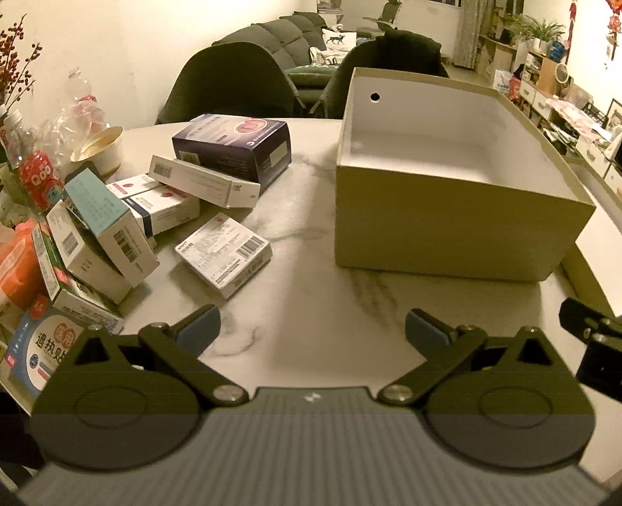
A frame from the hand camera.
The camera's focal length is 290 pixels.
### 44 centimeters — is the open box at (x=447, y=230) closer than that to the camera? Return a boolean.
True

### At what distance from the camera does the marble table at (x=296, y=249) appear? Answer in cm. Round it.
I'd estimate 30 centimeters.

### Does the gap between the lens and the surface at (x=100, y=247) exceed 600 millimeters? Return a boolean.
False

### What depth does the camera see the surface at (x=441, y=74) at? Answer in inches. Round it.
Maybe 30 inches.

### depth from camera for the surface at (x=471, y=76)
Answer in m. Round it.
That's 3.31 meters.

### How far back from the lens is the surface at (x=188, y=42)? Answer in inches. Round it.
Around 36 inches.

